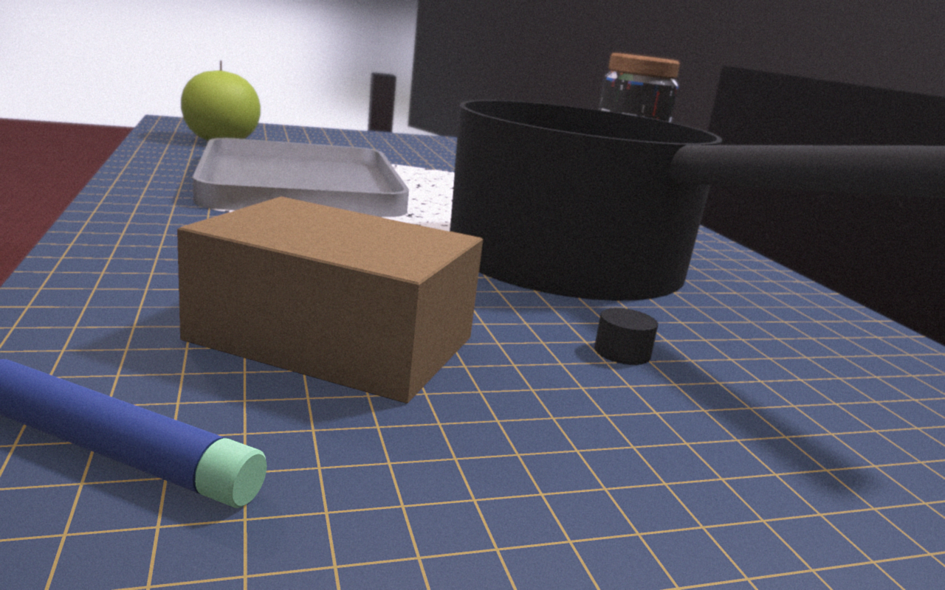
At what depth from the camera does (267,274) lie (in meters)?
0.293

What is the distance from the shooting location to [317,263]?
28.3 centimetres

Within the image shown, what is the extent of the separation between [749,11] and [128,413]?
405.4cm

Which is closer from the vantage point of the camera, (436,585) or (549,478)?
(436,585)

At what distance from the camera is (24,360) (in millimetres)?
287

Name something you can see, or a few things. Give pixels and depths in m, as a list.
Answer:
- pot (630, 192): 0.408 m
- tray (297, 172): 0.649 m

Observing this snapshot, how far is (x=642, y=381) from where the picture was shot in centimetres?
33.4

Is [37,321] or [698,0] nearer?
[37,321]

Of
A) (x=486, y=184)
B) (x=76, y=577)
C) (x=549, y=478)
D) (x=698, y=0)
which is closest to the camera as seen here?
(x=76, y=577)

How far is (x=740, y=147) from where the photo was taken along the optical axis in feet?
1.243

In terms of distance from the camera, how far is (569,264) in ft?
1.389

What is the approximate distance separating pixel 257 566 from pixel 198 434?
4.7cm

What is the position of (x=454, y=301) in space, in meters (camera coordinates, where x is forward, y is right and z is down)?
(0.318, -0.008, 0.003)

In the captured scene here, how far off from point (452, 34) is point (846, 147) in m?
5.409

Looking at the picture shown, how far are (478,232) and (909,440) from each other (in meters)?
0.251

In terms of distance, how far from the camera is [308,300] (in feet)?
0.951

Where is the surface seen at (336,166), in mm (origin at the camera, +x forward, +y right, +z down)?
(695, -131, -124)

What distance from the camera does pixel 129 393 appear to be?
0.273 meters
